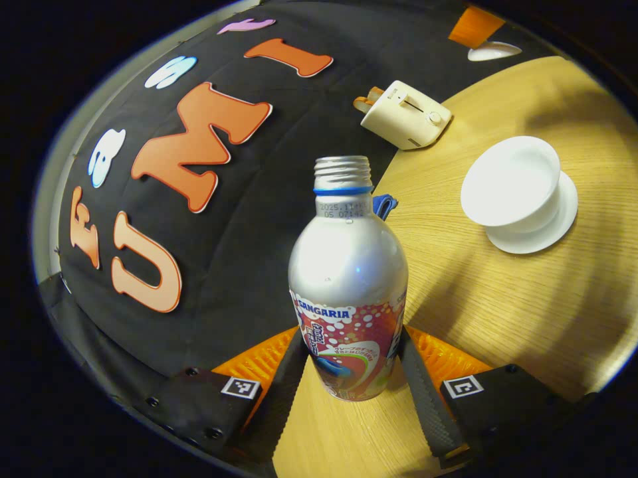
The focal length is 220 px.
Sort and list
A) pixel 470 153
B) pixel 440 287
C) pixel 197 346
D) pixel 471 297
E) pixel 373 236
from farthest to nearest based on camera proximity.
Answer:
pixel 197 346
pixel 470 153
pixel 440 287
pixel 471 297
pixel 373 236

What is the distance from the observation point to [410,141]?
0.379 m

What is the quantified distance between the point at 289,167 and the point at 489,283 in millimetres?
500

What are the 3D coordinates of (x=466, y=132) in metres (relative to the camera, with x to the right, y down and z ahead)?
(0.232, -0.204, 0.244)

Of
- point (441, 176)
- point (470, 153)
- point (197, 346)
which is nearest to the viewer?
point (470, 153)

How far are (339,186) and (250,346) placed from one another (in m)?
0.679

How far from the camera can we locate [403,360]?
101 millimetres

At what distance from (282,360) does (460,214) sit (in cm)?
22.5

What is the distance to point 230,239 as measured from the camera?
50.7 centimetres

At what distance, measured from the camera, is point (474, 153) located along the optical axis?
0.206 m

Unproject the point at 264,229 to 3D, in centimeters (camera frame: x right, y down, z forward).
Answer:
(-13.8, -2.7, 52.0)

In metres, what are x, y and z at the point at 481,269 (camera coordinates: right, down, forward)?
(0.128, 0.028, 0.131)

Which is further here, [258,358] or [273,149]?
[273,149]

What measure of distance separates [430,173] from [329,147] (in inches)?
11.98

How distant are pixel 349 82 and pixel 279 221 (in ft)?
1.537

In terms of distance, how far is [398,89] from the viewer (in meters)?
0.286

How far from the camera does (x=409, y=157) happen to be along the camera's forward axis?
0.439m

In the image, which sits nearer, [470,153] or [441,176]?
[470,153]

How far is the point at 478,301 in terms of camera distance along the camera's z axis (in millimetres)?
119

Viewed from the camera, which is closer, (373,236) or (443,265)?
(373,236)

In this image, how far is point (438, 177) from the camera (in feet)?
0.903

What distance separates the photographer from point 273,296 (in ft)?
1.832

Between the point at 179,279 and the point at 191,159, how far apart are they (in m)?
0.365
